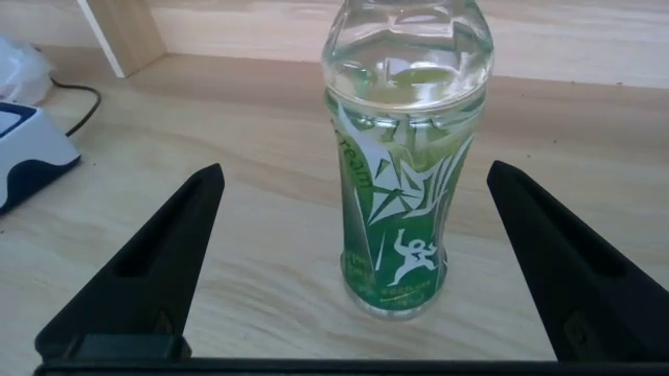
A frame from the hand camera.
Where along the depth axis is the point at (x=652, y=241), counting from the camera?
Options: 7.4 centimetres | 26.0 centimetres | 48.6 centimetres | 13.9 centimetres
26.0 centimetres
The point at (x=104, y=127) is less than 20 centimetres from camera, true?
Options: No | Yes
No
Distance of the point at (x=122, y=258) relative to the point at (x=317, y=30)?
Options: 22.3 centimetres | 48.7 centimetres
48.7 centimetres
